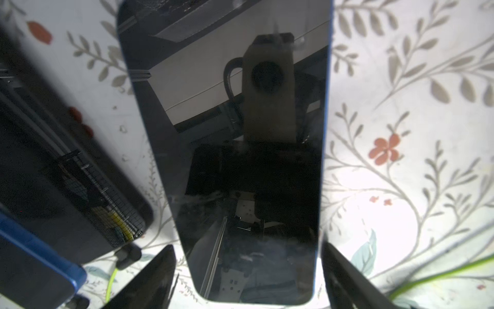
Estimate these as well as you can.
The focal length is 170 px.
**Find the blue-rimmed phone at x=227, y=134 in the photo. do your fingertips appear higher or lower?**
In the photo, the fingertips appear lower than the blue-rimmed phone at x=227, y=134.

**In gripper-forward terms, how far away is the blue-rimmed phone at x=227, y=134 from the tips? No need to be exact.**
The blue-rimmed phone at x=227, y=134: 0.01 meters.

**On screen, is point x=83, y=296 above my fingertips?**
No.

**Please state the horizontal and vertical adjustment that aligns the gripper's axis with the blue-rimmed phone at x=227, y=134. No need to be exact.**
Shift 0.01 meters to the left and 0.06 meters up.

